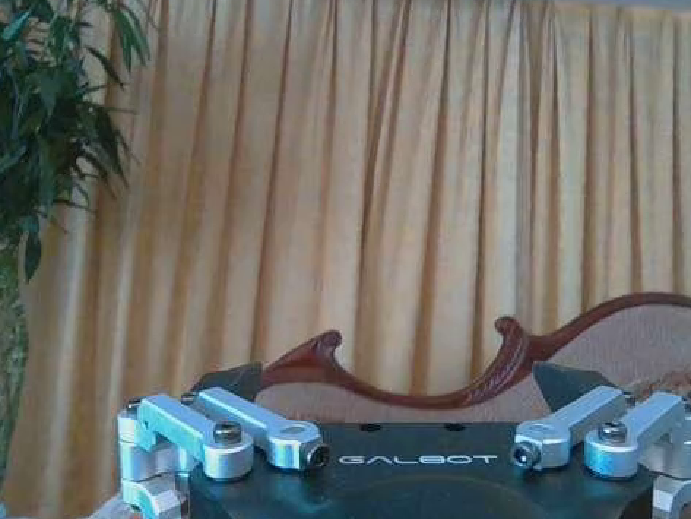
- The spot at pixel (x=29, y=513) is how far from the camera?
(a) 55.3 feet (b) 7.4 feet (c) 28.4 feet (d) 14.5 feet
- (b)
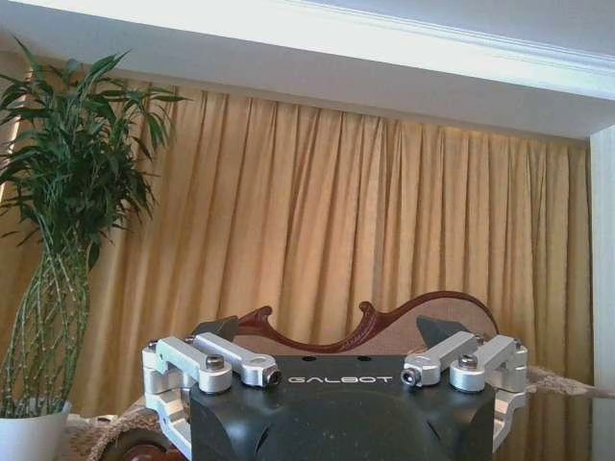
- The spot at pixel (x=489, y=102) is how far from the camera?
(a) 24.4 feet (b) 7.7 feet (c) 11.3 feet (d) 16.6 feet
- (b)
